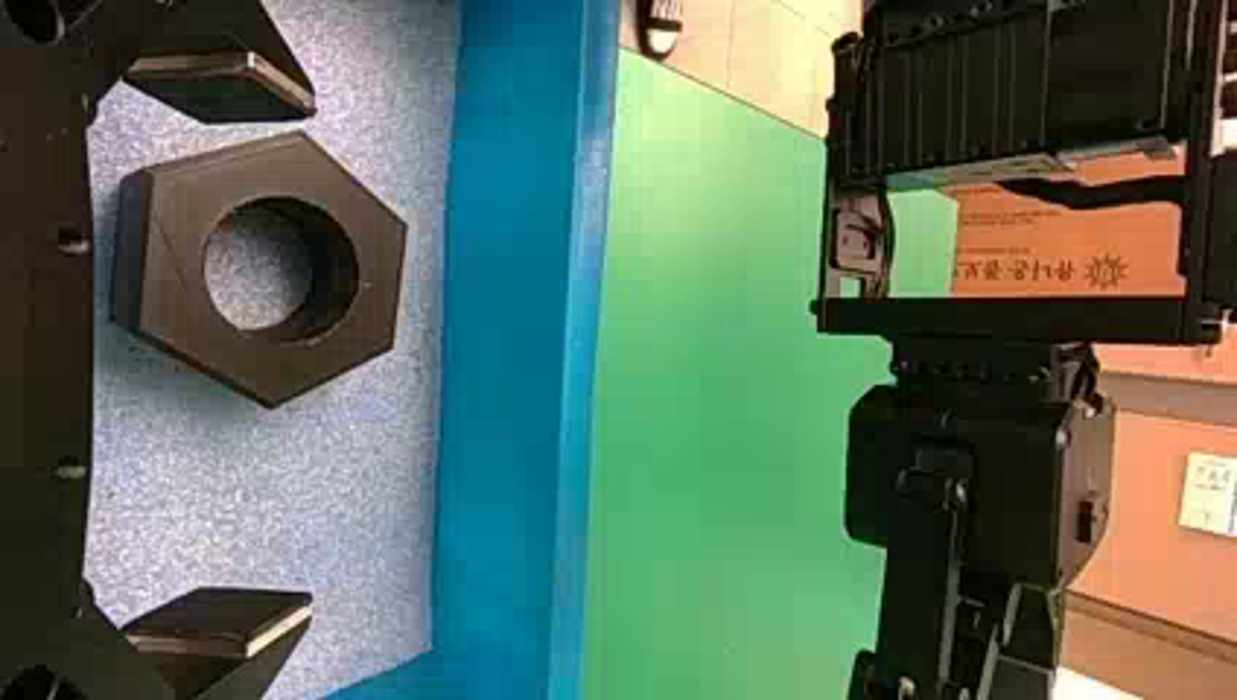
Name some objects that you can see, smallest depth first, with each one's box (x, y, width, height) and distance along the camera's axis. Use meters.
- black hexagonal nut: [114, 131, 292, 277], 0.200 m
- orange cardboard box: [951, 155, 286, 230], 2.186 m

